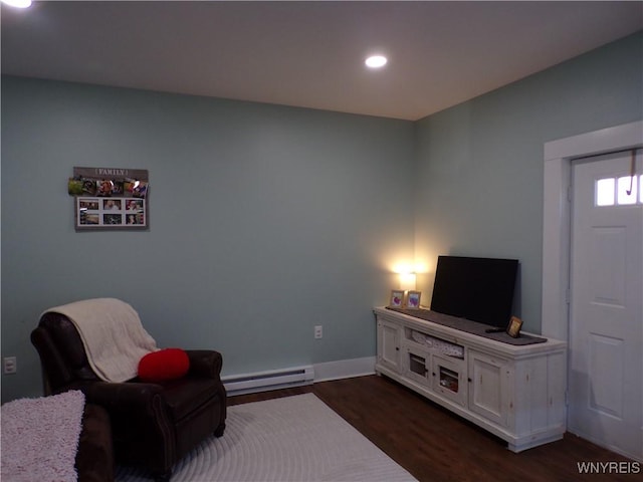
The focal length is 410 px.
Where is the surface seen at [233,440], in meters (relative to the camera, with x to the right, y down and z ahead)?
(-0.58, 1.32, 2.74)

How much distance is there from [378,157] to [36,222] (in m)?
2.96

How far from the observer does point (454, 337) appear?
10.1ft

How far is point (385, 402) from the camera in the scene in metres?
3.40

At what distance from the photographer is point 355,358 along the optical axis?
13.3ft

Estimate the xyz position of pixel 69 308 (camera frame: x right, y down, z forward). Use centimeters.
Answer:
(-155, 42, 254)

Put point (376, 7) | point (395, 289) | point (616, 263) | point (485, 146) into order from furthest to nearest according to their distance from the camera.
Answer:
point (395, 289)
point (485, 146)
point (616, 263)
point (376, 7)

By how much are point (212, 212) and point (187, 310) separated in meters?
0.85

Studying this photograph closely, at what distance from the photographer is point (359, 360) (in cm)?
406

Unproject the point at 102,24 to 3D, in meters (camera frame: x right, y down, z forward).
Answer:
(-1.19, -1.18, 2.25)

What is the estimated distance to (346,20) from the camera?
7.32 feet

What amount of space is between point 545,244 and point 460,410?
1.34 metres

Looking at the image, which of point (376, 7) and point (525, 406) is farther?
point (525, 406)

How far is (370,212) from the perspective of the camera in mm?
4102

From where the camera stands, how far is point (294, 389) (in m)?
3.70

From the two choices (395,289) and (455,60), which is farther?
(395,289)

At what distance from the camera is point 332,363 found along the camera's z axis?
3947mm

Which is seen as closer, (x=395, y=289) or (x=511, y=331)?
(x=511, y=331)

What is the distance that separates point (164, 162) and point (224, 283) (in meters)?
1.12

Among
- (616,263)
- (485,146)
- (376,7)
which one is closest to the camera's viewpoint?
(376,7)

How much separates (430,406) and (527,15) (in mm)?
2774

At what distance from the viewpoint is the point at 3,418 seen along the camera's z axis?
70.0 inches

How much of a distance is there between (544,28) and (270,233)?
2469mm
